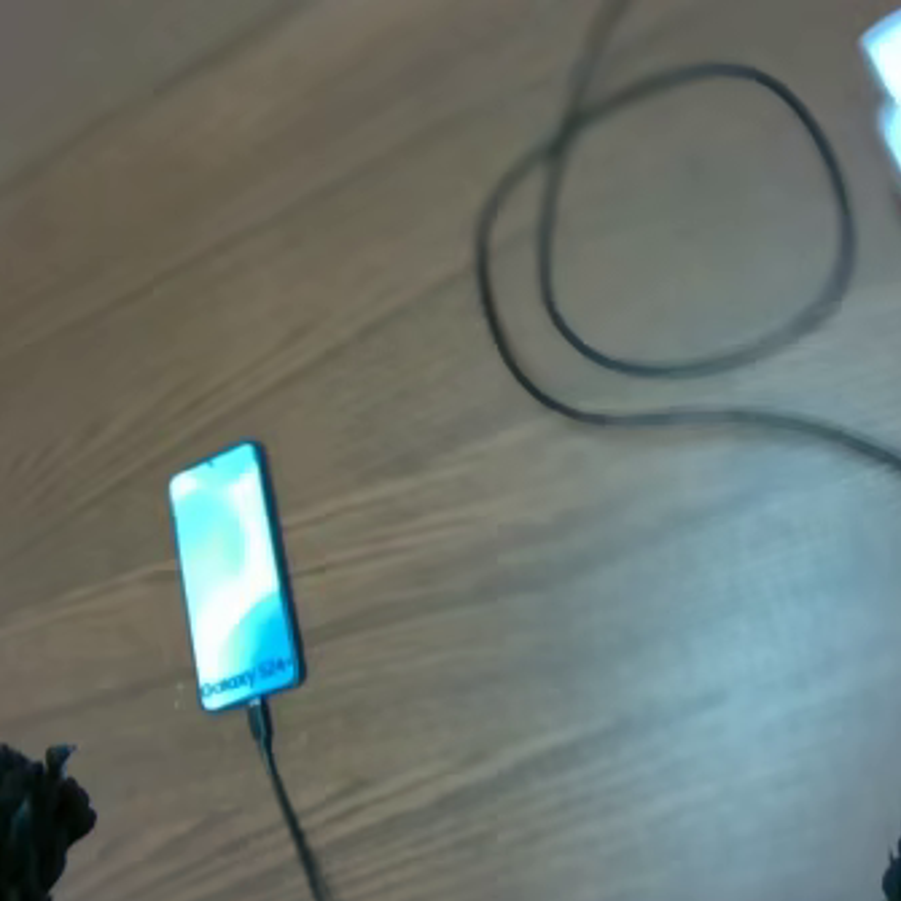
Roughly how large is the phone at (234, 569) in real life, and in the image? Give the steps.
Actual size: about 16.1 cm
Opposite edges: (216, 454), (255, 701)
Size in pixels = sqrt((255 - 216)^2 + (701 - 454)^2) = 250 px
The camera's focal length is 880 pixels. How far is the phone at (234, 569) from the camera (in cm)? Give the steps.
Depth = focal length * actual size / size in pixels = 880 * 16.1 / 250 = 56.7 cm
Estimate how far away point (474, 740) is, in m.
0.464
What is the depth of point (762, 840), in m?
0.398
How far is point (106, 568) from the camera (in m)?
0.598
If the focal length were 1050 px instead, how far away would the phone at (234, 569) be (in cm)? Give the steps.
Depth = focal length * actual size / size in pixels = 1050 * 16.1 / 250 = 67.6 cm
